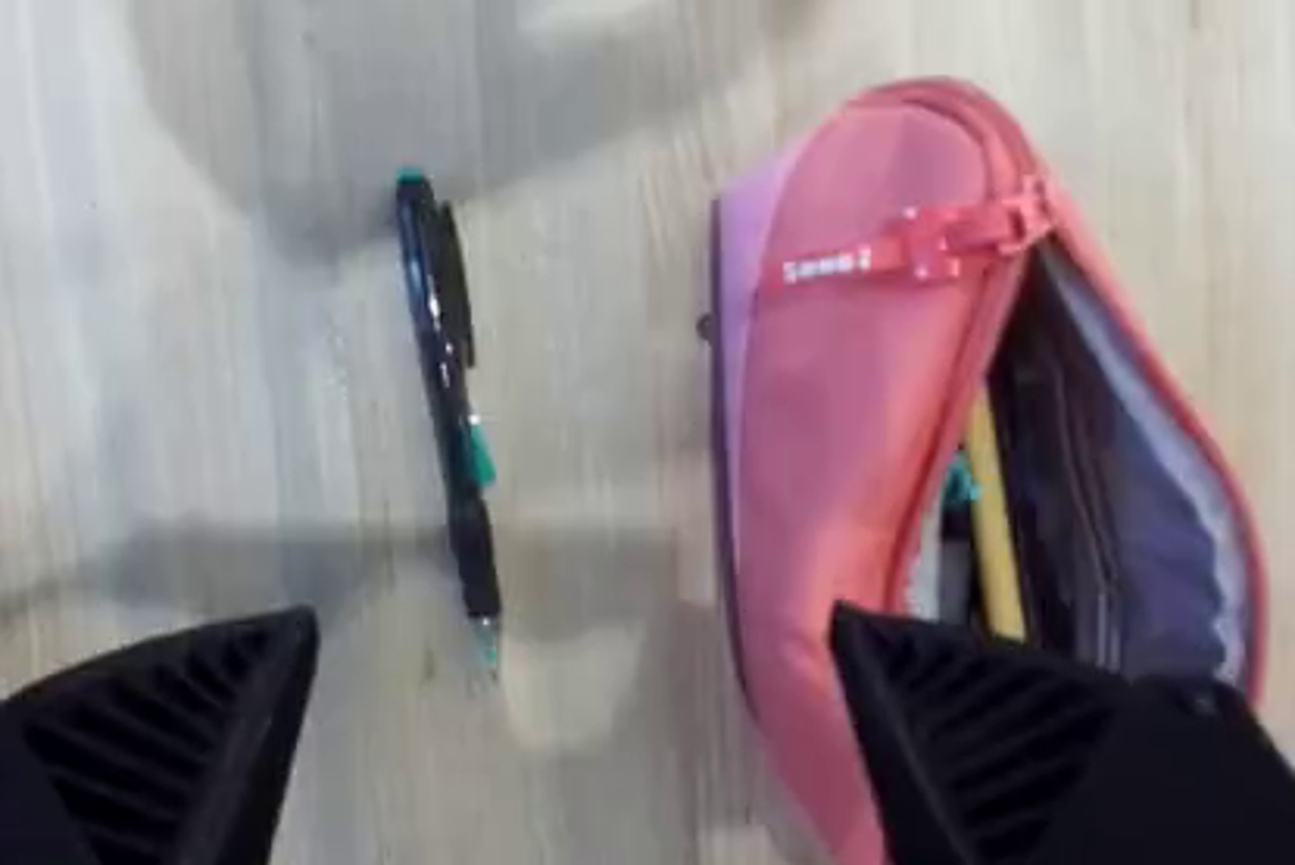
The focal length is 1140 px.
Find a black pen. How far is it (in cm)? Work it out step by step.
Position in the image: (432, 248)
Endpoints: (418, 174), (498, 657)
Span in pixels = sqrt((498 - 418)**2 + (657 - 174)**2) = 490 px
Physical span ~ 14.3 cm
Depth = focal length * physical span / span in pixels = 1140 * 14.3 / 490 = 33.3 cm
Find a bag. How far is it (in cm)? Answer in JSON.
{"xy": [915, 295], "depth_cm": 27.5}
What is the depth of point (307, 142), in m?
0.33
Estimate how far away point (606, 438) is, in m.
0.35
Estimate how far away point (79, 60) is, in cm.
31.4
